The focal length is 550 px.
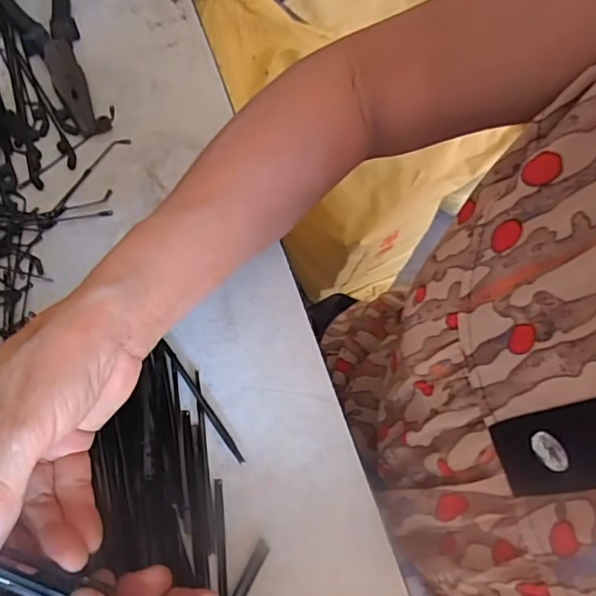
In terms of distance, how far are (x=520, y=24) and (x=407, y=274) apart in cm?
93.4

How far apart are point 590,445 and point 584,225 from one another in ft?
0.254

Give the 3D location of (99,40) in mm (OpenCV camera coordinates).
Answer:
(-149, -189, 399)

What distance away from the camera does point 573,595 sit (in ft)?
0.721

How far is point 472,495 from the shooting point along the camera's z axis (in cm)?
25.9

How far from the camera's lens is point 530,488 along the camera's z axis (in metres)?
0.238

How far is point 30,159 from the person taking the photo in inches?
13.91

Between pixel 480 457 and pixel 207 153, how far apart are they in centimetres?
19.1

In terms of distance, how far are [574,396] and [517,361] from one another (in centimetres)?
2.6

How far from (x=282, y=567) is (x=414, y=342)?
0.135 meters

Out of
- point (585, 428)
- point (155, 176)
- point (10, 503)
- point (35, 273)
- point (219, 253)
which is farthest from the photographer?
point (155, 176)

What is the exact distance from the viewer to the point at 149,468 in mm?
288

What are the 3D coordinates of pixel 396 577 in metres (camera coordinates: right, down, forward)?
(0.048, 0.145, 0.295)

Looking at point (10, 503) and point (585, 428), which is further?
point (585, 428)

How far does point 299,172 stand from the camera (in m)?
0.297

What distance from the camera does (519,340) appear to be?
244 millimetres

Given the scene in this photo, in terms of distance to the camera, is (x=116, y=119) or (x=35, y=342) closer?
(x=35, y=342)

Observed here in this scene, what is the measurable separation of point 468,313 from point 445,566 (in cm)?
12.1

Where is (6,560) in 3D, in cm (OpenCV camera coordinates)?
(-11.8, 10.7, 19.9)

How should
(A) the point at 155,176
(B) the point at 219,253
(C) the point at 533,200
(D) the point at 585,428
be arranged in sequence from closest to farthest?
(D) the point at 585,428, (C) the point at 533,200, (B) the point at 219,253, (A) the point at 155,176

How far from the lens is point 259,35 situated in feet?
2.248

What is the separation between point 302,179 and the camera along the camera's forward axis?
301 mm

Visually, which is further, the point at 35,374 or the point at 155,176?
the point at 155,176
